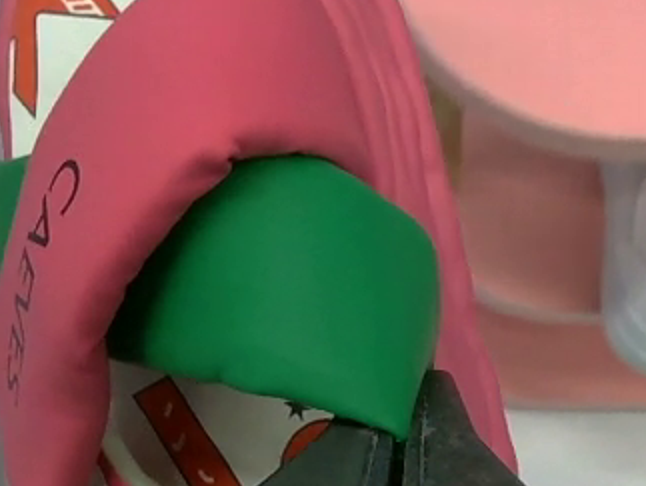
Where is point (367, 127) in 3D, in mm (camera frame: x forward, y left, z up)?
(135, -8, 20)

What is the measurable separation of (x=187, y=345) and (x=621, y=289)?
0.31m

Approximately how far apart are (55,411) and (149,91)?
5.1 centimetres

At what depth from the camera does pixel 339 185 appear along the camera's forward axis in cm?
12.1

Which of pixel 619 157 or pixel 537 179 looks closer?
pixel 619 157

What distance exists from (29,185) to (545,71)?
209mm

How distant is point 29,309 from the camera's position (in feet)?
0.42

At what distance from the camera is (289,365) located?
0.11 meters

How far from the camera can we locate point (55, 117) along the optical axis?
0.435 feet

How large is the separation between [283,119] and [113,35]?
0.107 ft

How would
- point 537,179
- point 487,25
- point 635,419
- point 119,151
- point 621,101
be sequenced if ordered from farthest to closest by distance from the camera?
point 635,419 > point 537,179 > point 487,25 > point 621,101 > point 119,151

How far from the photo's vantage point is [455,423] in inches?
4.20

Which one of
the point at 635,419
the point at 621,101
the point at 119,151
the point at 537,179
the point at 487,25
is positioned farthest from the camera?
the point at 635,419

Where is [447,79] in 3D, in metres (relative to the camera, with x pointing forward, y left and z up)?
(0.299, -0.048, 0.062)

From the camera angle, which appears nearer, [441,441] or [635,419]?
[441,441]

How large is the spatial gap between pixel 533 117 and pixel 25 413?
207mm

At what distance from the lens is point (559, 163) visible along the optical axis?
1.502 ft

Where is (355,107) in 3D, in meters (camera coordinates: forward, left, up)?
(0.131, -0.006, 0.022)

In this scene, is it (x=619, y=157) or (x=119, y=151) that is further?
(x=619, y=157)

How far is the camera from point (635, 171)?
0.39m

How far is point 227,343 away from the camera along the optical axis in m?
0.12

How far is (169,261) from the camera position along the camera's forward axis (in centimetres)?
12.5
